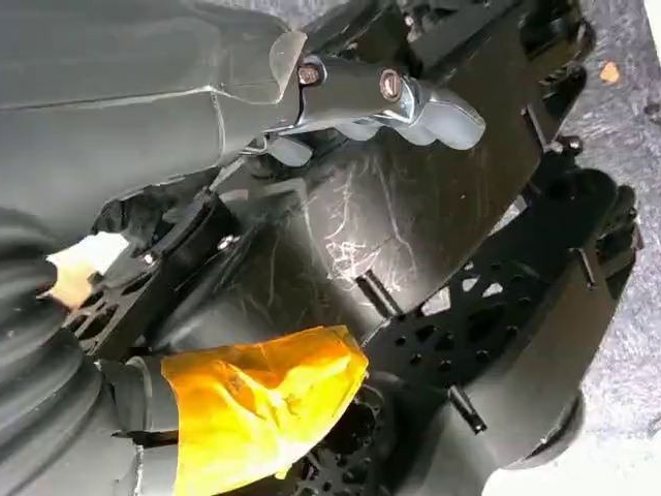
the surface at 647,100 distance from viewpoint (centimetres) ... 57.1
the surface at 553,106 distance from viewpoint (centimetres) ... 27.1
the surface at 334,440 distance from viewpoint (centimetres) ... 29.0
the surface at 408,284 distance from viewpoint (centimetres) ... 22.9
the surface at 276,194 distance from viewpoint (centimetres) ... 21.2
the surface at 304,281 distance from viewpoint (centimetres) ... 20.9
